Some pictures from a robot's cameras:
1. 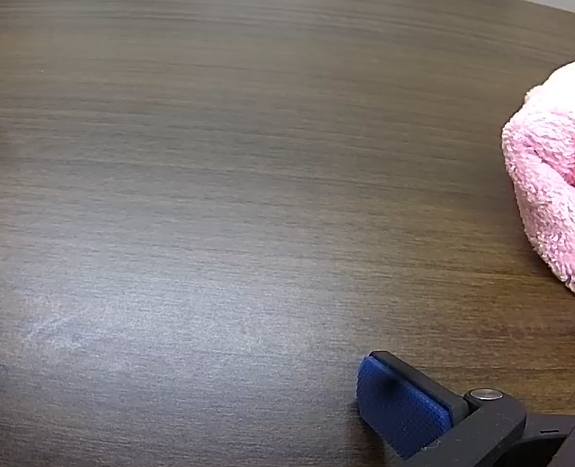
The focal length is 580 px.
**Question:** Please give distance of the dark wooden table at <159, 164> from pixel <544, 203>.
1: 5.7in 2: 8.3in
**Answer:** 1

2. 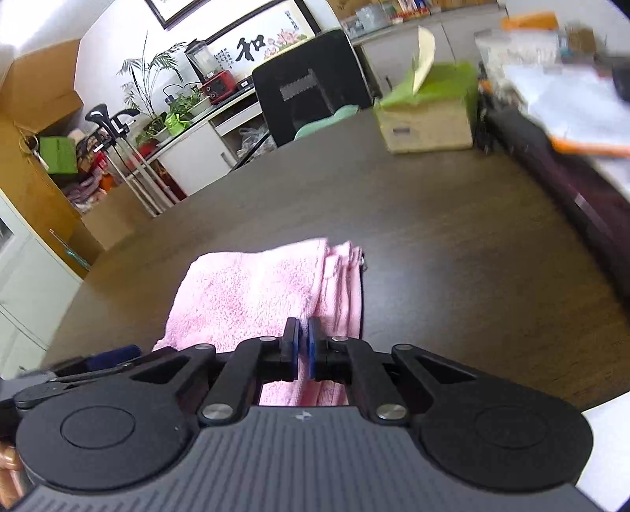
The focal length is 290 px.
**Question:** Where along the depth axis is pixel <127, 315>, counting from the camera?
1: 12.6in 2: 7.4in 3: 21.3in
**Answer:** 1

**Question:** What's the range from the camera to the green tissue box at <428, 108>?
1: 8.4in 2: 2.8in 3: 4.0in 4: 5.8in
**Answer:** 1

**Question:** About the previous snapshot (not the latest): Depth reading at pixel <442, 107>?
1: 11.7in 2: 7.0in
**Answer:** 1

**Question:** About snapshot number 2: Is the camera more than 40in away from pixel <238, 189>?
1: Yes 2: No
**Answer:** 2

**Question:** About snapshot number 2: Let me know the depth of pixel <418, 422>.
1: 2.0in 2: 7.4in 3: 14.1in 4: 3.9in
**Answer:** 1

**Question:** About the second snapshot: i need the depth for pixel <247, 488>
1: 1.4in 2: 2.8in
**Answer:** 1

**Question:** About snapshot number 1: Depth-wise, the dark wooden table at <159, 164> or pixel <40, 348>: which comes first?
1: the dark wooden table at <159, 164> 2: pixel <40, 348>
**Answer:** 2

